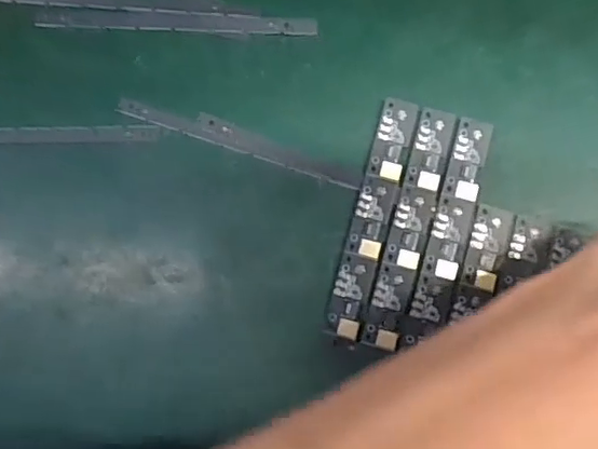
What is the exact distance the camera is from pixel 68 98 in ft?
0.697

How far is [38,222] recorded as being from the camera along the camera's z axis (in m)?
0.212

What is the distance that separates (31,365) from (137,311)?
0.132ft

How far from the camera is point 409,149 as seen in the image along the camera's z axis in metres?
0.197

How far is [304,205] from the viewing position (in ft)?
0.660

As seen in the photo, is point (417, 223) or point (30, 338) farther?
point (30, 338)

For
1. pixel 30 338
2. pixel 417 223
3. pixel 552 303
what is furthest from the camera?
pixel 30 338

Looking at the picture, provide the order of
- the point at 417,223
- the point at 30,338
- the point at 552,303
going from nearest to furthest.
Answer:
the point at 552,303, the point at 417,223, the point at 30,338

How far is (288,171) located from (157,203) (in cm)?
4.4

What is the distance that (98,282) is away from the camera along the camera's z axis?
0.210 m

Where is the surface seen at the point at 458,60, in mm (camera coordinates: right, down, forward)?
(52, -53, 202)

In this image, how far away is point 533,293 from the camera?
130 millimetres

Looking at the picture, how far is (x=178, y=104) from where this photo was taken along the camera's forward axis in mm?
210

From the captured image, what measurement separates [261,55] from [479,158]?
78mm

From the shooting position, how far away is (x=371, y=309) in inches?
7.60

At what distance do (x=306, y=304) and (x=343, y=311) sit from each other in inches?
0.47

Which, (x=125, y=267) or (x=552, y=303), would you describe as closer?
(x=552, y=303)

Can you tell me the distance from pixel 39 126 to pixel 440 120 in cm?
13.0

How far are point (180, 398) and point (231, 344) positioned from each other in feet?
0.075

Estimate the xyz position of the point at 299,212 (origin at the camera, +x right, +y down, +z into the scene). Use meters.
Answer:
(0.000, -0.004, 0.201)

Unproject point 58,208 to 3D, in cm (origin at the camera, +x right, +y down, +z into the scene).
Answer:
(-7.7, -0.5, 21.0)

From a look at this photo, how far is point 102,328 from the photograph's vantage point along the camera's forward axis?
20.9cm

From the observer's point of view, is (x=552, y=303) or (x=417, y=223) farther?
(x=417, y=223)
